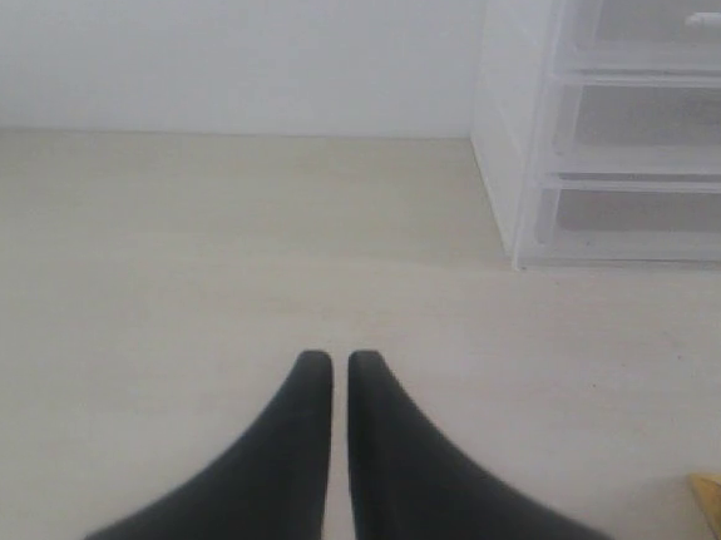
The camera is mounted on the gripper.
The distance from the surface at (16,400) to the surface at (138,486) is 10.5 cm.
Judging by eye, the surface at (218,10) is 60.9 cm from the camera.
From the viewpoint of this photo, the surface at (16,400) is 35.9 cm away.
